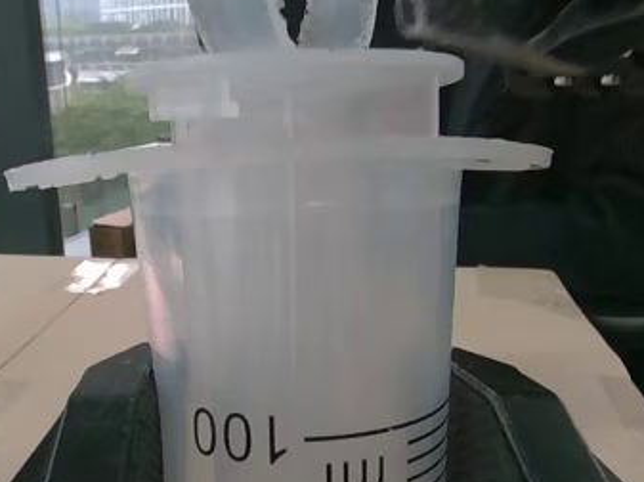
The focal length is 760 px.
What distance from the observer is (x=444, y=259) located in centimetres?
8.3

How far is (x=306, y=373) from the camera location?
7.5 centimetres

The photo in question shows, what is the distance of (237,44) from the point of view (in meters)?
0.083

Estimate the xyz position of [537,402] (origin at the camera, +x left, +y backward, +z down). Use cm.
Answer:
(-2.2, -8.0, 1.7)

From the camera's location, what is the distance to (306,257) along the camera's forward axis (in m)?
0.074

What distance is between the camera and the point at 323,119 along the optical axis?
0.076 meters

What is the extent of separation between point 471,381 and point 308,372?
0.021 meters

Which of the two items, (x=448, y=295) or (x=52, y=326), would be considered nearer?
(x=448, y=295)

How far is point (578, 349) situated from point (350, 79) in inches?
16.94

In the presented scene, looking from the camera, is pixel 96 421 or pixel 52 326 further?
pixel 52 326

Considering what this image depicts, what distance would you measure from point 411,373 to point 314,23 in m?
0.041

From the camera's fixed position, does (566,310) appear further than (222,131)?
Yes

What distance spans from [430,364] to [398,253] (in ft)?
0.042

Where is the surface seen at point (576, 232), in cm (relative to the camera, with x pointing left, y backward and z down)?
(-27.2, -86.9, -0.7)

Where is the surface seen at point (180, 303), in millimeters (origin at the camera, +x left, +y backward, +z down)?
(15, -78, 6)

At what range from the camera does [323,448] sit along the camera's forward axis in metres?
0.075

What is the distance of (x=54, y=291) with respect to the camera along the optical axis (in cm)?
54.7

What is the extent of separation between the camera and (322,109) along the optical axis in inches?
2.99

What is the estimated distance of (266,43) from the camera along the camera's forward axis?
0.083m
